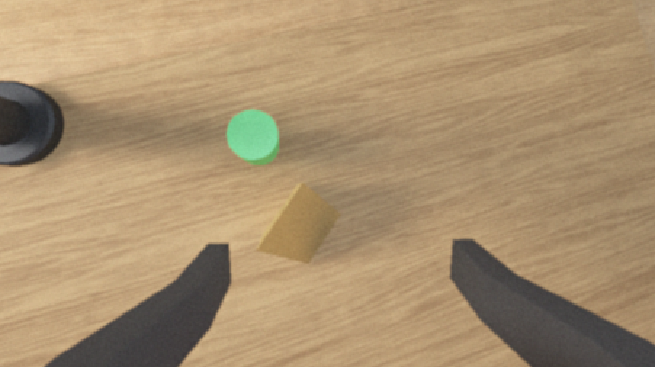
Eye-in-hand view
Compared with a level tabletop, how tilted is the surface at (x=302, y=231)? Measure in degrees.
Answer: 60 degrees
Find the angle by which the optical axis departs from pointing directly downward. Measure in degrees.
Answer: 8 degrees
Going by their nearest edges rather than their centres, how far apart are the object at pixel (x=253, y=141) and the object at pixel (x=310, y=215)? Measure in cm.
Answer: 4.1 centimetres
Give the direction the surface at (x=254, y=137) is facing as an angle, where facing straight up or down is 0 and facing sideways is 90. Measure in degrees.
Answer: 0 degrees
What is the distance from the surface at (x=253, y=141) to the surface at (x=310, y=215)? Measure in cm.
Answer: 9.2 centimetres
